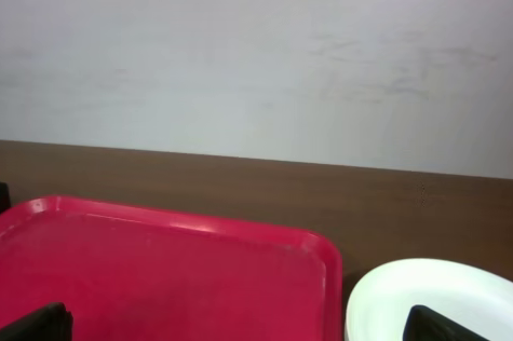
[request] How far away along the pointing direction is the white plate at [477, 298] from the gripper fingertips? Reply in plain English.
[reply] Moving straight along its axis, the tool tip reaches the level of the white plate at [477, 298] after 17.5cm.
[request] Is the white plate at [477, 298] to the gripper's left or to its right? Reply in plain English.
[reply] For alignment with the white plate at [477, 298], the direction of travel is right.
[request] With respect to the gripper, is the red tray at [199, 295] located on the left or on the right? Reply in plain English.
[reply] From the hand's current position, the red tray at [199, 295] is to the left.
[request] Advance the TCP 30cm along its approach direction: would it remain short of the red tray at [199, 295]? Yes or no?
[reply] No.
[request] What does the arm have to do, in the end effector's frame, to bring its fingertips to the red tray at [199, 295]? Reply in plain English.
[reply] Using the gripper's own axes, the move from the fingertips to the red tray at [199, 295] is 3.6cm to the left, 15.9cm down and 19.4cm forward.
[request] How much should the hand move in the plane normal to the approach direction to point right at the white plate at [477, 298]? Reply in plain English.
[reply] The alignment correction needed for the white plate at [477, 298] in the gripper's frame is 21.7cm to the right and 14.5cm down.
